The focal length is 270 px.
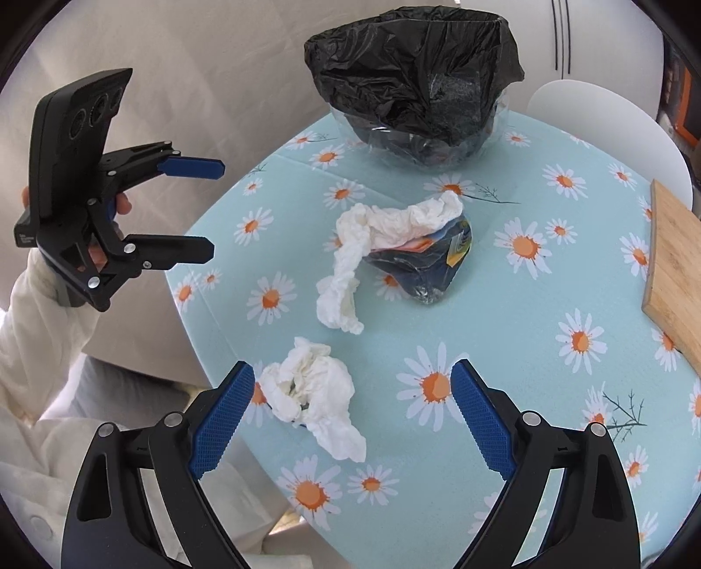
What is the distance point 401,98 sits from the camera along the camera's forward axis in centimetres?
17.9

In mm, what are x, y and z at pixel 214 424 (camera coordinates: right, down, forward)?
(-46, 45, 74)

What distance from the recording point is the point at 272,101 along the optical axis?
0.547 m

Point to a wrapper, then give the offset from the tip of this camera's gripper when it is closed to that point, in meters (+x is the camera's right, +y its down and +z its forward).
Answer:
(421, 267), offset (0.055, -0.055, 0.076)

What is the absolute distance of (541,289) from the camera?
0.631ft

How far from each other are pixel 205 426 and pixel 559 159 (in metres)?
0.436

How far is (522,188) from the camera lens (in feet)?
0.806

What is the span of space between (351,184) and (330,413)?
267 mm

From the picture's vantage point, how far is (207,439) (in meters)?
0.068

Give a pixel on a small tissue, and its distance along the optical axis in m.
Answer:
(313, 394), 0.185 m

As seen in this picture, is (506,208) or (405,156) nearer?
(506,208)

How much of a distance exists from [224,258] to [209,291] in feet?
0.164

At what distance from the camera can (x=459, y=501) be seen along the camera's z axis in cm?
13.9

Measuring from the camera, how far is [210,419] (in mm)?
73

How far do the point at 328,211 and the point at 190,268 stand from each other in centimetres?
22.7

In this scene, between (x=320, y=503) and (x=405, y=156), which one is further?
(x=405, y=156)

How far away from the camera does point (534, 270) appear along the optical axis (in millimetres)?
202

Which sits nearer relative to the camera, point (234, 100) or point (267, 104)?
point (234, 100)

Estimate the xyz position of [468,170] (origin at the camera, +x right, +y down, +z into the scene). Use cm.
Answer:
(14.4, -14.6, 28.0)
